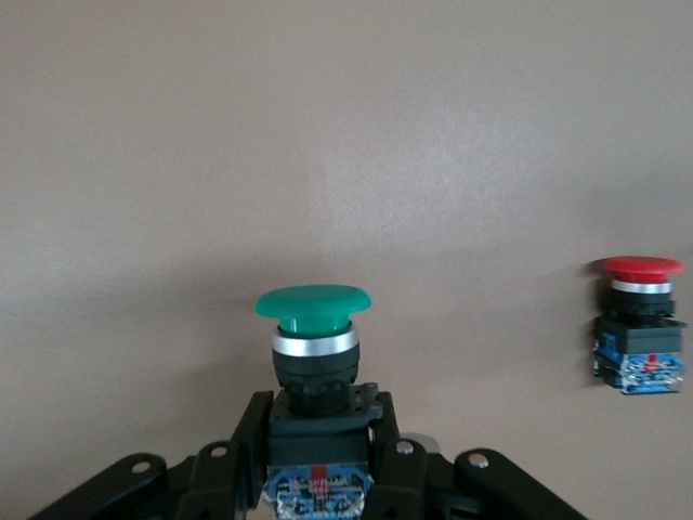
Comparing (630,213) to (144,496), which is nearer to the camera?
(144,496)

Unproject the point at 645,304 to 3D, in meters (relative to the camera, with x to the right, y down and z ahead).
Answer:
(0.167, 0.024, 0.234)

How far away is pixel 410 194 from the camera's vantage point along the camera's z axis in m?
0.251

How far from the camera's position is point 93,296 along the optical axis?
0.248m

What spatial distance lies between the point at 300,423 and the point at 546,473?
0.217 m

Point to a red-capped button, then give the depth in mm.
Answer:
(638, 325), 237 mm

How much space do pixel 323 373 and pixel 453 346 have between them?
149 millimetres

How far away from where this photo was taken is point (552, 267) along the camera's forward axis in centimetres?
25.7

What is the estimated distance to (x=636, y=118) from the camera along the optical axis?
0.828ft

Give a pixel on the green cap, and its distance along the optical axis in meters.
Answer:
[314, 306], 0.131 meters

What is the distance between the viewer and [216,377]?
0.836 ft

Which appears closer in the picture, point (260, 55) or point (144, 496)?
point (144, 496)

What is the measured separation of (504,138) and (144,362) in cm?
25.6

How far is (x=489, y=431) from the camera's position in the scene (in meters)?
0.264

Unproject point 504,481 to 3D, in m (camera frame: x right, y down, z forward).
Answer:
(0.037, 0.052, 0.099)

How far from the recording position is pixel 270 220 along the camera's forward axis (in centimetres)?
24.9

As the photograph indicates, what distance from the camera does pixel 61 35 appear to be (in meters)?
0.236

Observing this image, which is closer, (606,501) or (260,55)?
(260,55)
